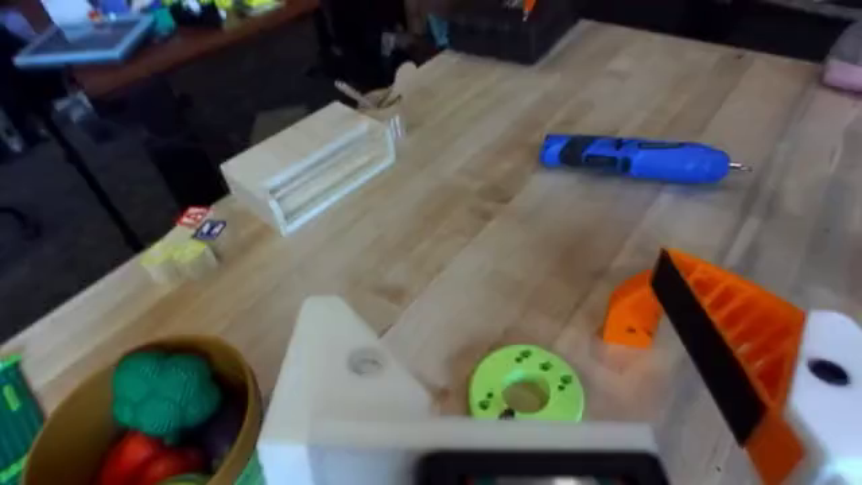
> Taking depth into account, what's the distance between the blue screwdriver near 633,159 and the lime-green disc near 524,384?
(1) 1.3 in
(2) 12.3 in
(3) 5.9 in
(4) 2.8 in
2
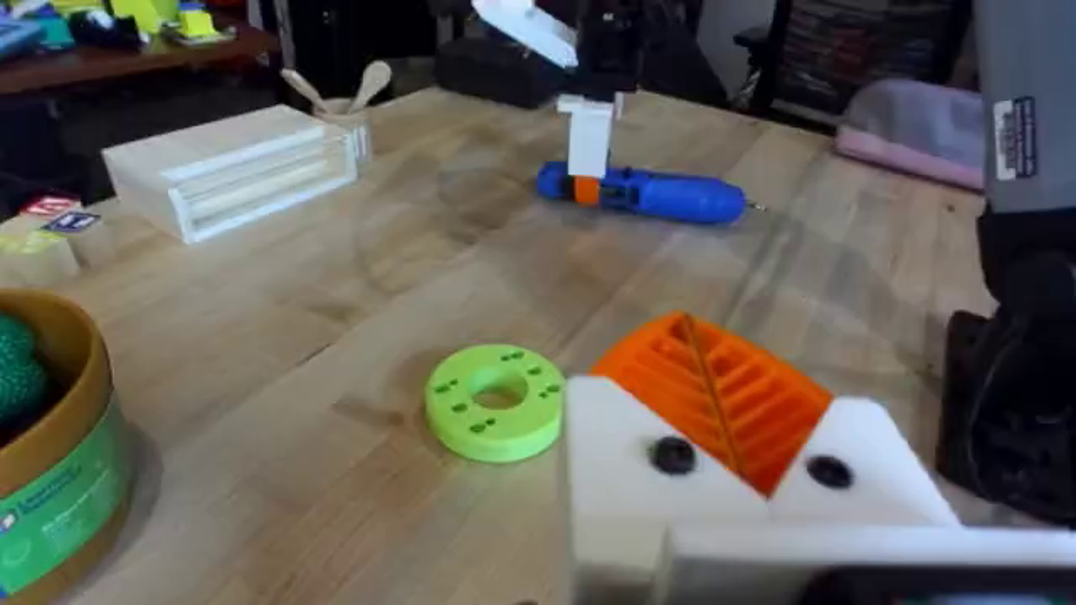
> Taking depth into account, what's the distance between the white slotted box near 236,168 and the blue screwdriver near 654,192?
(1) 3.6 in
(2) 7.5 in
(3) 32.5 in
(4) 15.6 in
4
